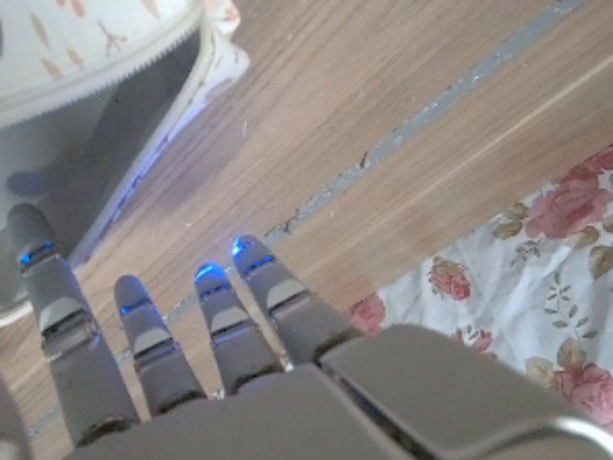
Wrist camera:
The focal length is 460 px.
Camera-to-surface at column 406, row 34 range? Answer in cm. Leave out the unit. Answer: 23.3
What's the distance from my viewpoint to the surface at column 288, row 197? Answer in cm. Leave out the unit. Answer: 29.1
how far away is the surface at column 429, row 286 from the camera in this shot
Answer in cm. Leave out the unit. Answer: 52.8
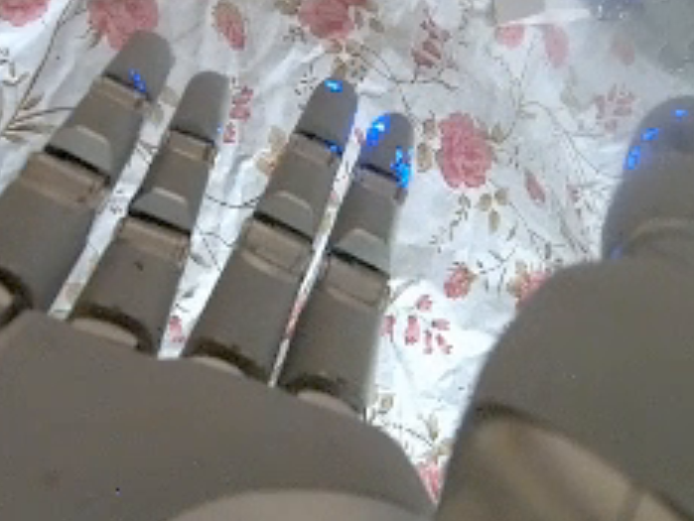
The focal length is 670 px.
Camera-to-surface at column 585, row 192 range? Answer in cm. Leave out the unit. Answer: 86.0
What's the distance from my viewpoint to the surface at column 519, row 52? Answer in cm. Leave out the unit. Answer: 81.5
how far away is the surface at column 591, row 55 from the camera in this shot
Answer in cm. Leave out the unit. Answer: 90.0
